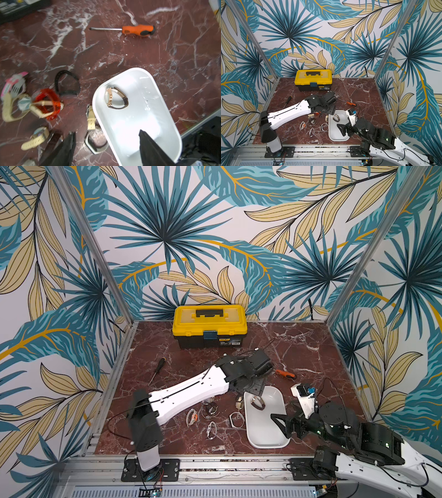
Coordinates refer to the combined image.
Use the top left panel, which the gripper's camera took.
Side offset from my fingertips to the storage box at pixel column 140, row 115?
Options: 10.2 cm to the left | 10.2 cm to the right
10.2 cm to the right

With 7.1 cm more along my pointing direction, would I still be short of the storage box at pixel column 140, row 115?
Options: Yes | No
Yes

